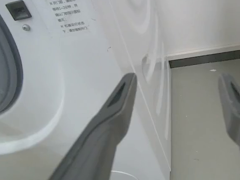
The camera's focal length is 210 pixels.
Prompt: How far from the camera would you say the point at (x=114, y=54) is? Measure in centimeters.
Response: Estimated at 27.0 cm.

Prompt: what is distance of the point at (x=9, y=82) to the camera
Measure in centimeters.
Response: Around 36.3 cm.

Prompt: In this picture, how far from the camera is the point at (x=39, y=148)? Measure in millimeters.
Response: Around 443 mm.

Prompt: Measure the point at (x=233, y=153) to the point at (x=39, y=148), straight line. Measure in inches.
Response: They're about 17.8 in apart.

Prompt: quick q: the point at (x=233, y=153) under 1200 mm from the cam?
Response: yep

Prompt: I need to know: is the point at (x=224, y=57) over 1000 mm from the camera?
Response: nope

